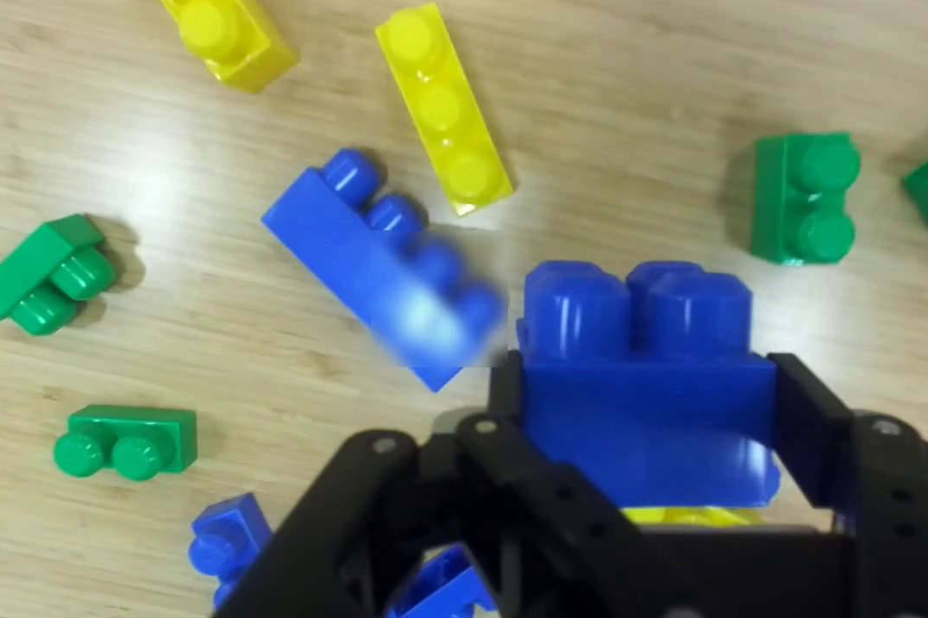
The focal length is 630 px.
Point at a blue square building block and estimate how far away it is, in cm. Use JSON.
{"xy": [648, 382], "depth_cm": 14.9}
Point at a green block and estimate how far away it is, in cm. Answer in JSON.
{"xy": [54, 271], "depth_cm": 32.7}
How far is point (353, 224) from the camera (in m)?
0.317
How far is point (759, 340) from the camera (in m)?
0.362
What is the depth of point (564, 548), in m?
0.084
